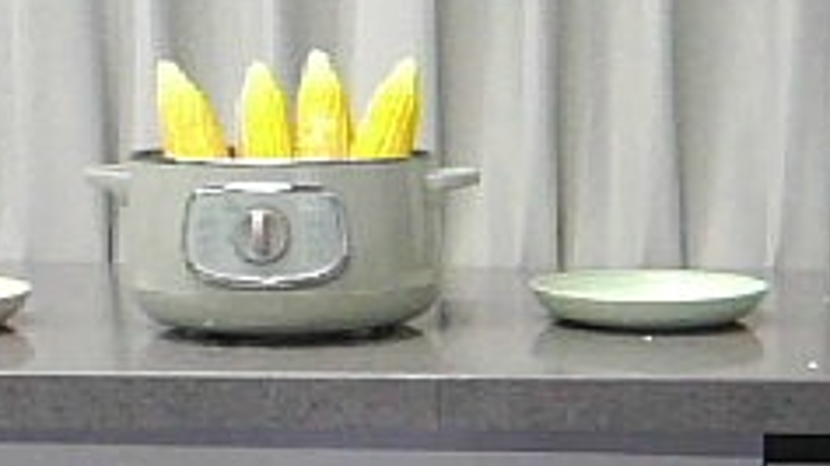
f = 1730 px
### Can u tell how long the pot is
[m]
~0.24 meters

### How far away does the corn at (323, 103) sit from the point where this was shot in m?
~1.44 meters

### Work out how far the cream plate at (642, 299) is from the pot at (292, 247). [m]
~0.34 meters

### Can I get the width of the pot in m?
~0.13 meters

